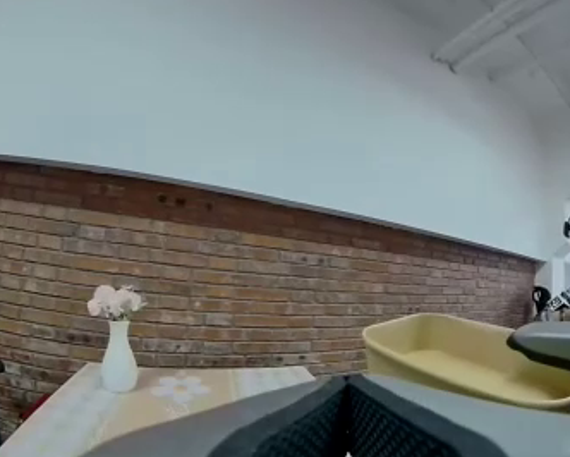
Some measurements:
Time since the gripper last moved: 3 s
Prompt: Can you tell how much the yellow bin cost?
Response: No, I can't tell its price from what I see.

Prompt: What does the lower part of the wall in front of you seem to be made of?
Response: It seems to be made of bricks.

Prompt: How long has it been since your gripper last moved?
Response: It has been 3 seconds since my gripper last moved.

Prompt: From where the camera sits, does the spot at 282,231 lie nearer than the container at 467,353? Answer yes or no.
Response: No.

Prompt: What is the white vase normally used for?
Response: It's normally used for holding and displaying flowers.

